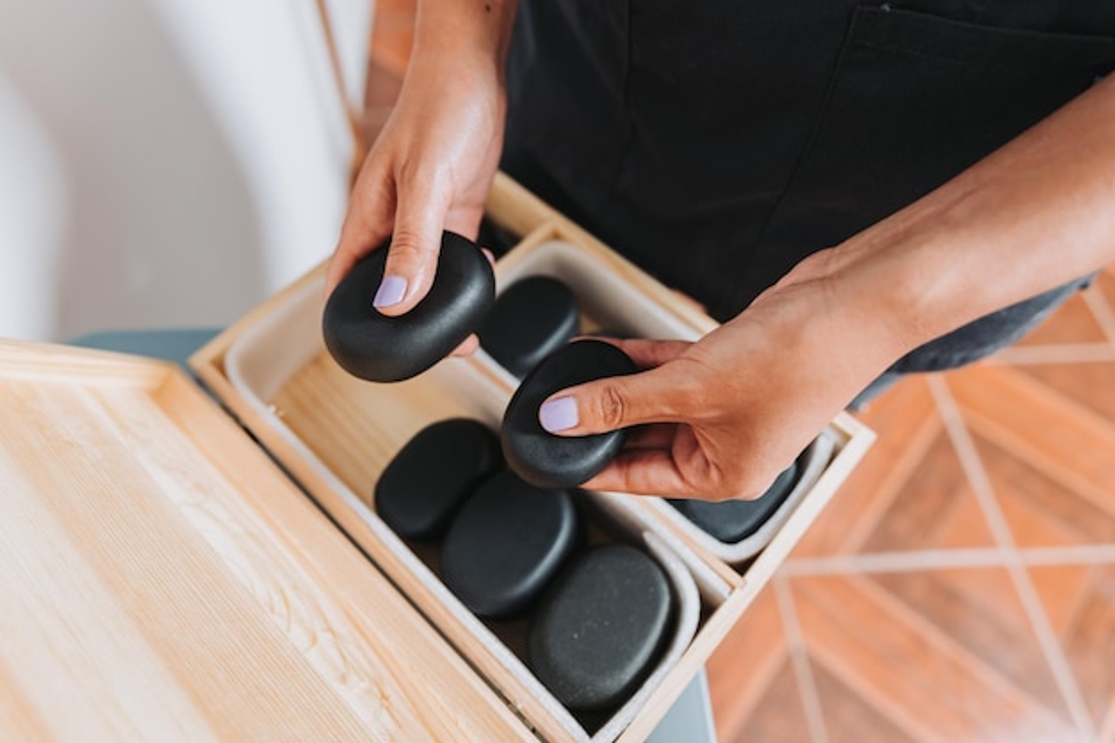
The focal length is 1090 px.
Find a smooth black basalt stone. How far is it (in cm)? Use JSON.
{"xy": [415, 326], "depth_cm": 43.9}
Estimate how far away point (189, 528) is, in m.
0.399
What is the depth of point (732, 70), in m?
0.449
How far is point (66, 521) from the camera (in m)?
0.372
